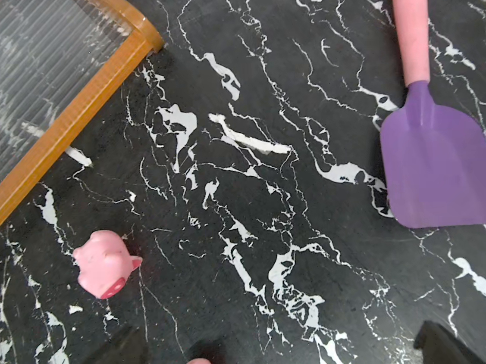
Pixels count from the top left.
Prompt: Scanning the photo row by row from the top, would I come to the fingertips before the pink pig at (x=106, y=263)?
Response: No

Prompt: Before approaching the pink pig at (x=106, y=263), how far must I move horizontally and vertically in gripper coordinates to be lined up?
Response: Left: 120 mm, down: 49 mm

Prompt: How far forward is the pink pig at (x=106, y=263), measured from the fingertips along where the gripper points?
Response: Approx. 86 mm

